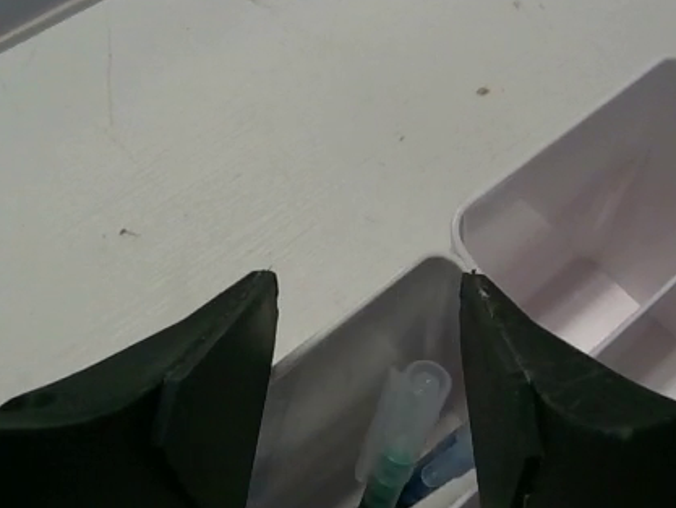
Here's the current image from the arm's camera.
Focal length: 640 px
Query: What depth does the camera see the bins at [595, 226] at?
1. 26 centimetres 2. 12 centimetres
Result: 1.
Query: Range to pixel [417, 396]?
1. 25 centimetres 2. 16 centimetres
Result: 2.
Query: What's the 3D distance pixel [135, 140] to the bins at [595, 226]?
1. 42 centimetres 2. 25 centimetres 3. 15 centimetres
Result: 2.
